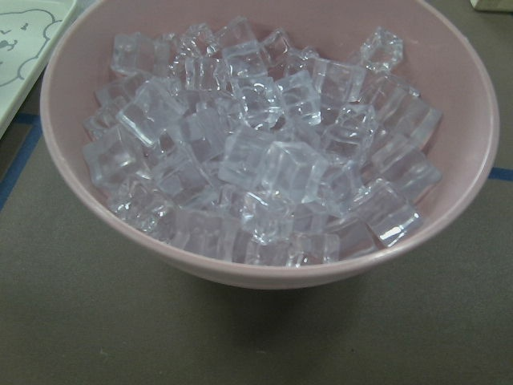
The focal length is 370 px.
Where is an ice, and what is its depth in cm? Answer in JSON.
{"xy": [300, 98], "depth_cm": 21.3}
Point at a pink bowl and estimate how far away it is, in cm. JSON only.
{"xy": [442, 66], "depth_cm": 20.0}
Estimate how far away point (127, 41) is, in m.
0.203
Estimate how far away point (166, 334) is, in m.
0.202
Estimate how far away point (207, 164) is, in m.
0.182
